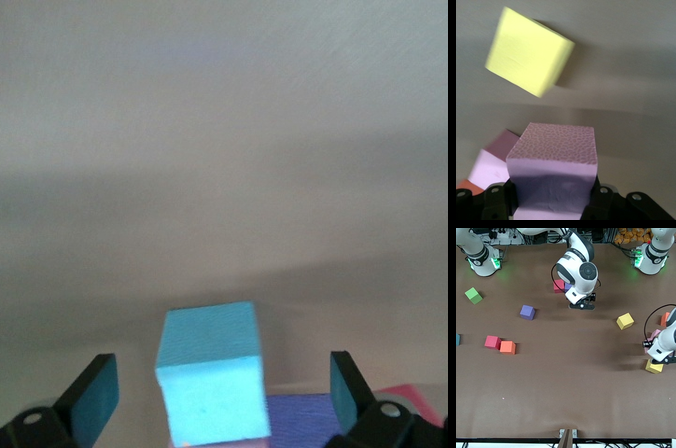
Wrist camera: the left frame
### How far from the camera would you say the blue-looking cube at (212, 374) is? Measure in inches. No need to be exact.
Approximately 8in.

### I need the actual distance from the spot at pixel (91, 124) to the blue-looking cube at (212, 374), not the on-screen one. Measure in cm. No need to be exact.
Approximately 16cm.

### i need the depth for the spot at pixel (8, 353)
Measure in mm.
Approximately 264mm.

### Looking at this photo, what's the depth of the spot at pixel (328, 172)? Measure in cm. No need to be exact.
Approximately 22cm.

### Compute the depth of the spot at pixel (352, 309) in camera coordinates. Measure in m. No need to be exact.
Approximately 0.25m.

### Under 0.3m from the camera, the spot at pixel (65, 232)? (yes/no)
Yes.

